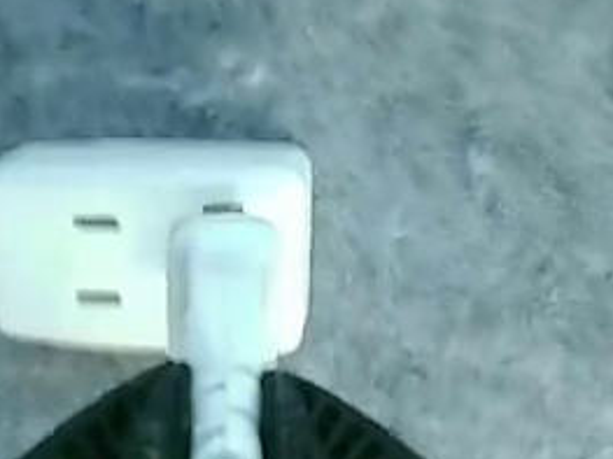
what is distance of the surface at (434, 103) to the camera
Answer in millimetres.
The camera is 168 millimetres from the surface at (434, 103).
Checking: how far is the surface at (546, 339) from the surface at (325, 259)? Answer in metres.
Roughly 0.039 metres.
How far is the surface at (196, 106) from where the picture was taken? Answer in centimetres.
Roughly 17.1 centimetres.
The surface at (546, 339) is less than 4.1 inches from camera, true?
No.
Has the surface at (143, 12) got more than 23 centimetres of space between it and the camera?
No.
